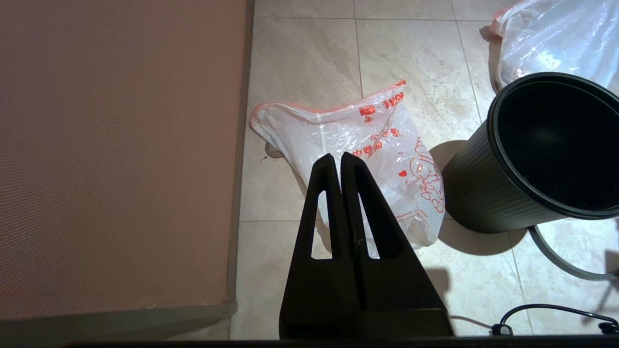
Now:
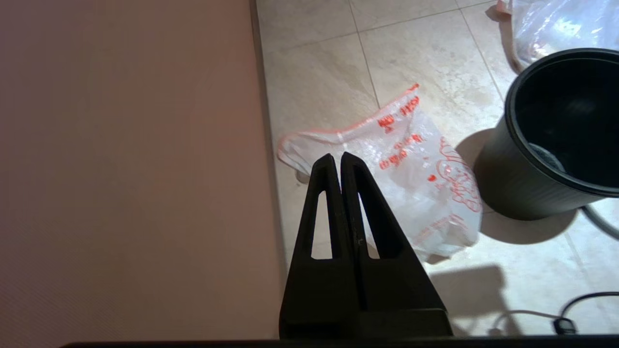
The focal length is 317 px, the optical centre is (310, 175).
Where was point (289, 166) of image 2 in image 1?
[260, 136]
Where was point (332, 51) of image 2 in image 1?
[326, 32]
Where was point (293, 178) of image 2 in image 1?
[262, 149]
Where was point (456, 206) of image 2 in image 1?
[423, 202]
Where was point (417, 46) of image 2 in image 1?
[410, 46]
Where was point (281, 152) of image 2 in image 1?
[254, 120]
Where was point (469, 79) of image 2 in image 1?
[452, 89]
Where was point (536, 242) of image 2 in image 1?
[485, 255]
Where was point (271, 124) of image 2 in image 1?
[248, 90]
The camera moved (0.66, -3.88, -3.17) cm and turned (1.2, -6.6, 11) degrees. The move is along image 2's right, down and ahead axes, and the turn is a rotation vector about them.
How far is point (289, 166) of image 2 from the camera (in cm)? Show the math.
Same point in image 1: (260, 136)
Lens distortion: small
Corrected for the turn = (260, 136) rotated by (-1.2, 6.6, -11) degrees = (291, 150)
Shift in y = 150 - 166 = -16 px
Pixels from centre = 150 - 175 = -25 px
Depth = (focal length · move down - pixels from centre · move ahead) / shift = (317 · (-3.88) - (-25) · (-3.17)) / (-16) = (-1229.96 - 79.25) / (-16) = -1309.21 / (-16) = 81.8 cm
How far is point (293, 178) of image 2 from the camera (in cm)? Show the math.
Same point in image 1: (262, 149)
Lens distortion: small
Corrected for the turn = (262, 149) rotated by (-1.2, 6.6, -11) degrees = (295, 162)
Shift in y = 162 - 178 = -16 px
Pixels from centre = 162 - 175 = -13 px
Depth = (focal length · move down - pixels from centre · move ahead) / shift = (317 · (-3.88) - (-13) · (-3.17)) / (-16) = (-1229.96 - 41.21) / (-16) = -1271.17 / (-16) = 79.4 cm
